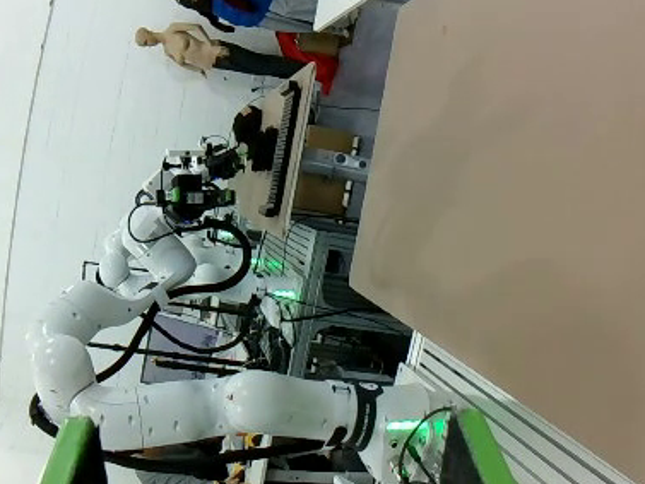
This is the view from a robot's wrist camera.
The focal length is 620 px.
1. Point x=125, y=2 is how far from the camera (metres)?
approximately 4.998 m
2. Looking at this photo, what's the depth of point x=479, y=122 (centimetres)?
approximately 85.9 cm
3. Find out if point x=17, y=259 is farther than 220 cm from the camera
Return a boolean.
true
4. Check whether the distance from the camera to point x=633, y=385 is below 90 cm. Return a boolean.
true
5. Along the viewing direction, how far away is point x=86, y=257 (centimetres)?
approximately 510.1 cm
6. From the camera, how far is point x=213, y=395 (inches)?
approximately 40.1 in
